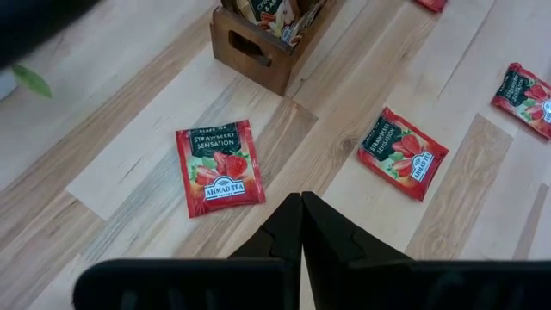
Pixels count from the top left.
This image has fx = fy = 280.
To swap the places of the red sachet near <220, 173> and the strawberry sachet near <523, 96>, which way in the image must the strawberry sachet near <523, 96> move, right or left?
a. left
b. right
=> a.
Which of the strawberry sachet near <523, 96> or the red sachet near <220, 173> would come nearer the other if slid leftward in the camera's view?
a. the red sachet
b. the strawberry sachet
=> b.
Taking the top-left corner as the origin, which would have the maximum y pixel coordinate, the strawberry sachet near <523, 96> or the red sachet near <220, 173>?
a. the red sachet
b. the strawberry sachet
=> a.
